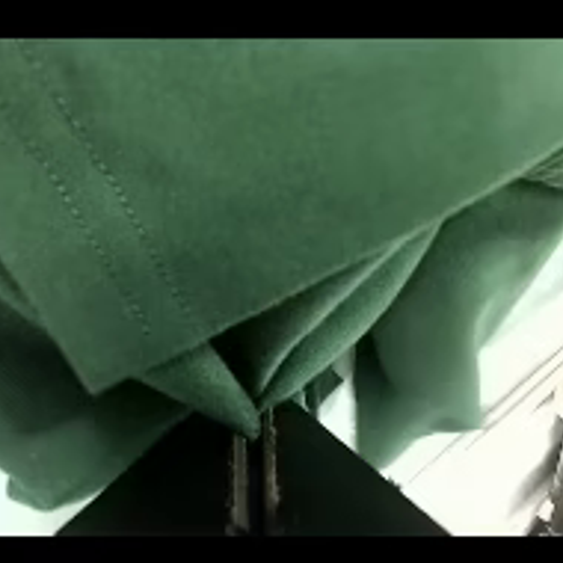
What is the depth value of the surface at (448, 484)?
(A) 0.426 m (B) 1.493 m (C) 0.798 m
A

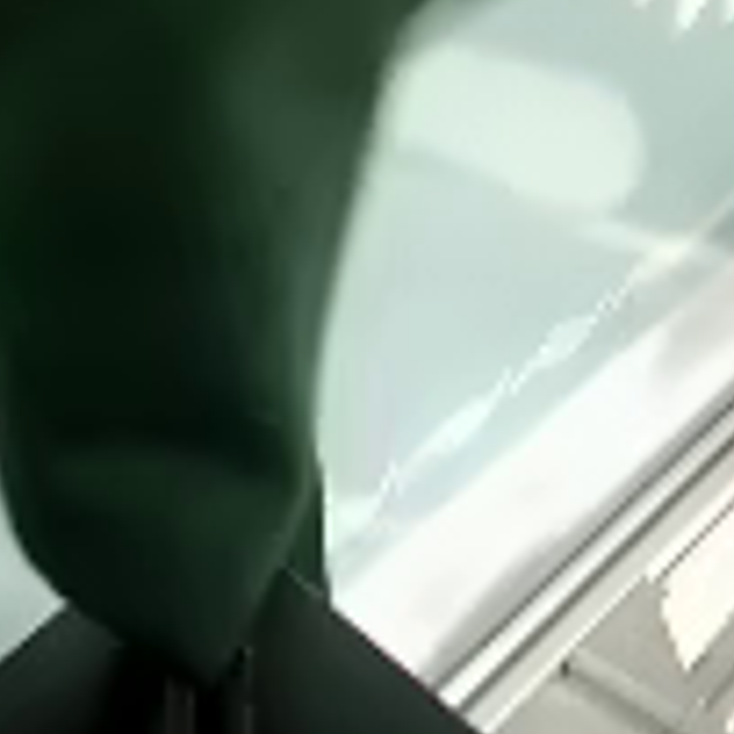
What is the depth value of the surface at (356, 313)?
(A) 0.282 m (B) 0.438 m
A

